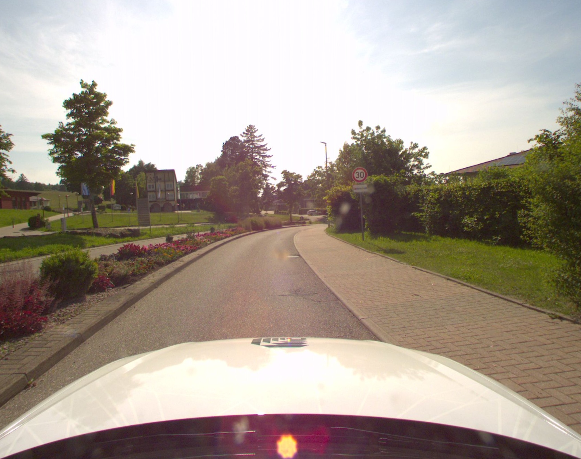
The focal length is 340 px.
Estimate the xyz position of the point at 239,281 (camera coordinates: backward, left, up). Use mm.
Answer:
(-7617, 1175, -1148)

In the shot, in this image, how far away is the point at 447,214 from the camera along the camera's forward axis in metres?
14.3

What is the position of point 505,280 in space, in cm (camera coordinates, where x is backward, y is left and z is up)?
(-611, -372, -86)

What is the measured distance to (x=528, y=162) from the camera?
4355 millimetres

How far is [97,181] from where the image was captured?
22.1m

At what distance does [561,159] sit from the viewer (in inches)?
149

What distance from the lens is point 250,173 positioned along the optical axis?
4681 cm

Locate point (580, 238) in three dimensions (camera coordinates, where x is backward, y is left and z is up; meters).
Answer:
(-3.90, -3.19, -0.08)

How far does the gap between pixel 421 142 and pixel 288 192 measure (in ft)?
114

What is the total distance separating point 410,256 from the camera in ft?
30.8

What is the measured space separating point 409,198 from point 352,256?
29.2 feet

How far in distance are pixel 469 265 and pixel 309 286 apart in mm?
3617

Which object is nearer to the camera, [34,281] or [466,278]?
[34,281]

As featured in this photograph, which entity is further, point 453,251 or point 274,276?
point 453,251

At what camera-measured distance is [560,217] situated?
408 centimetres

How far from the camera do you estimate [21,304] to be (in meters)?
4.57

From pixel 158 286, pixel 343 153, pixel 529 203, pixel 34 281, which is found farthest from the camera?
pixel 343 153

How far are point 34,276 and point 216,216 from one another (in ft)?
227

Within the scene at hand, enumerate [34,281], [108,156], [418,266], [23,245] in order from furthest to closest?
1. [108,156]
2. [23,245]
3. [418,266]
4. [34,281]

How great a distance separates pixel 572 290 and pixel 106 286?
23.6 feet

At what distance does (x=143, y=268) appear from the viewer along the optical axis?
26.2 feet

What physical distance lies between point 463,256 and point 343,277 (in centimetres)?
345

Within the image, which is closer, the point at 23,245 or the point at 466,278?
the point at 466,278
